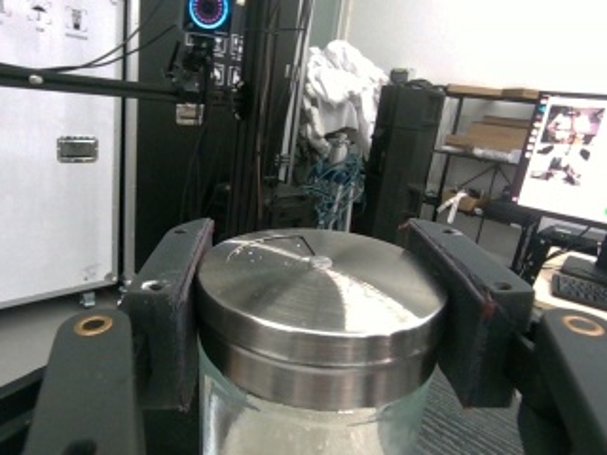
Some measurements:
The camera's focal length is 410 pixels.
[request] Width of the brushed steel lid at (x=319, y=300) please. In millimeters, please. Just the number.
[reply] 45
